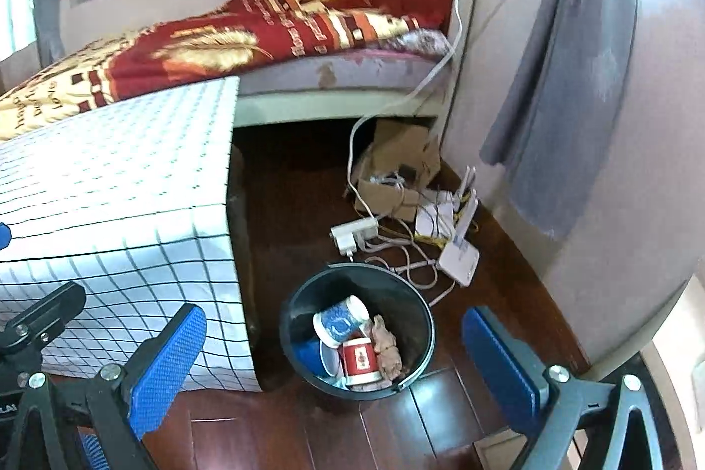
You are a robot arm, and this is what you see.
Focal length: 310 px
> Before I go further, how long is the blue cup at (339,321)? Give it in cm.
10.1cm.
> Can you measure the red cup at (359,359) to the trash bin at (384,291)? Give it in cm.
13.2cm.
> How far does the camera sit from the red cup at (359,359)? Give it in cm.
50.9cm.
